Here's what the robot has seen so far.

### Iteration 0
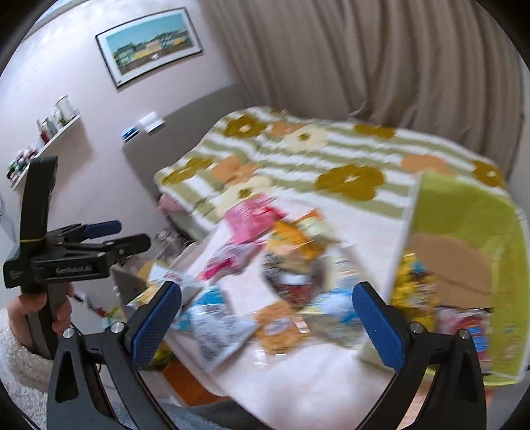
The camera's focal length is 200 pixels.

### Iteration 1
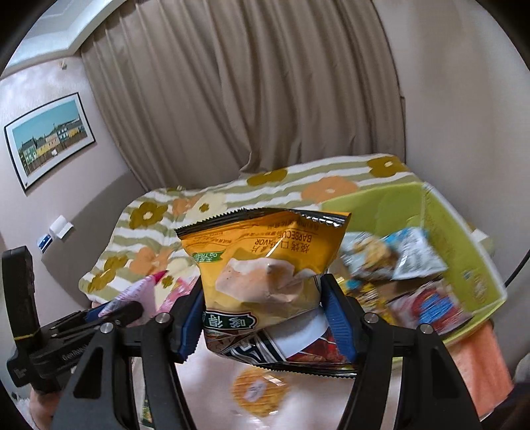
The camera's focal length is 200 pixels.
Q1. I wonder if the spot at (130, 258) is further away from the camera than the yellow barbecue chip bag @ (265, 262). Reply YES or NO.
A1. YES

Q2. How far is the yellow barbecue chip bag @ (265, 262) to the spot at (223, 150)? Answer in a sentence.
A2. Taking depth into account, the yellow barbecue chip bag @ (265, 262) and the spot at (223, 150) are 1.412 m apart.

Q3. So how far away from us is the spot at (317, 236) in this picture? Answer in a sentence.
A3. The spot at (317, 236) appears at a camera distance of 0.098 m.

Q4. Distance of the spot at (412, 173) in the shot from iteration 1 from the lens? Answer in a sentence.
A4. Along the camera's viewing axis, the spot at (412, 173) in the shot from iteration 1 is 0.853 m out.

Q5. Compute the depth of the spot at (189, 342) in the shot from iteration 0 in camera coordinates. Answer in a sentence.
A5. The estimated depth of the spot at (189, 342) in the shot from iteration 0 from the camera is 0.305 m.

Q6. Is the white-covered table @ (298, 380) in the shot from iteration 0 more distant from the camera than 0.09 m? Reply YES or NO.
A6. YES

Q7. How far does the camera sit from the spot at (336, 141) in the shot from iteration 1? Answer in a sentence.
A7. In camera coordinates, the spot at (336, 141) in the shot from iteration 1 has a depth of 1.273 m.

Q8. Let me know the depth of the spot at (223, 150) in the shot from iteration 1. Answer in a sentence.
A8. The image puts the spot at (223, 150) in the shot from iteration 1 at a depth of 1.353 m.

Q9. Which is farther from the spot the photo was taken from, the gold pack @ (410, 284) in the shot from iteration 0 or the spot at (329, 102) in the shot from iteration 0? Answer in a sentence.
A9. Measured from the camera, the farther of the gold pack @ (410, 284) in the shot from iteration 0 and the spot at (329, 102) in the shot from iteration 0 is the spot at (329, 102) in the shot from iteration 0.

